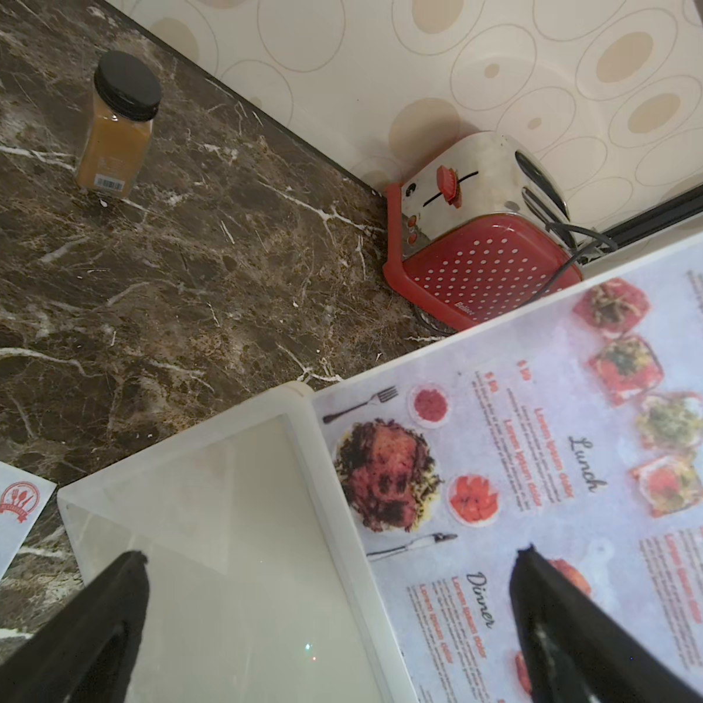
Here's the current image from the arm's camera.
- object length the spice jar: 10.3cm
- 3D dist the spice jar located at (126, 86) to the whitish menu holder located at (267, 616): 32.2cm
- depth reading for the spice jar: 27.5cm
